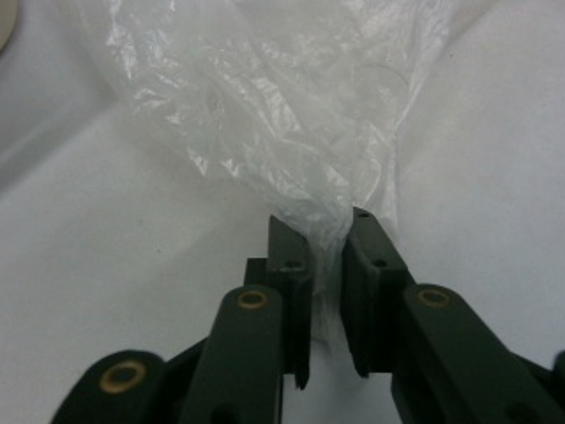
viewer distance to the spot at pixel <484, 306>:
0.111 m.
point-to-point distance the bag at pixel <267, 106>–the spot at pixel <112, 41>:
0.047 m.
